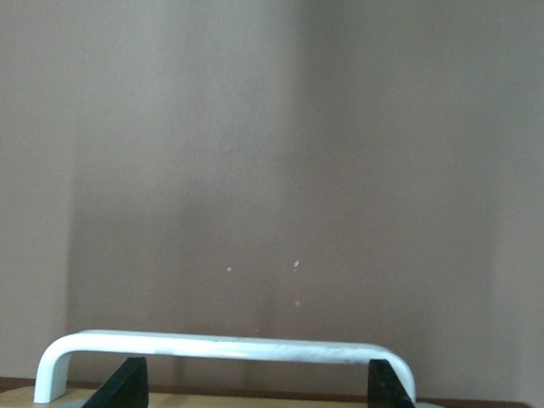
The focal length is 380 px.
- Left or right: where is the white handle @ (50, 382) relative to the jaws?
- Left.
